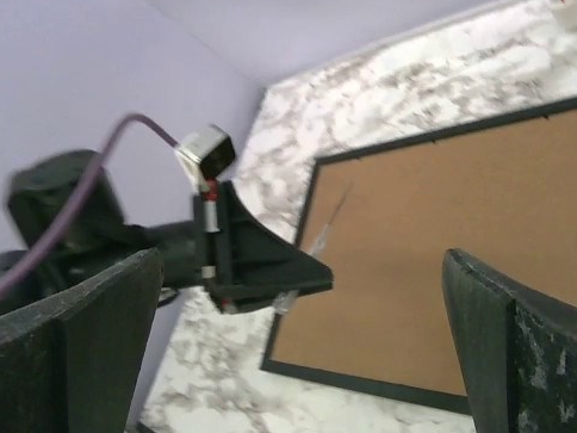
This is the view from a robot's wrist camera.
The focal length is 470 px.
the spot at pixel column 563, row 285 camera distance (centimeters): 41.2
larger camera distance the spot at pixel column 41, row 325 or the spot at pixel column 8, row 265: spot at pixel column 8, row 265
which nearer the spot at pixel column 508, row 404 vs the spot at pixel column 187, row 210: spot at pixel column 508, row 404
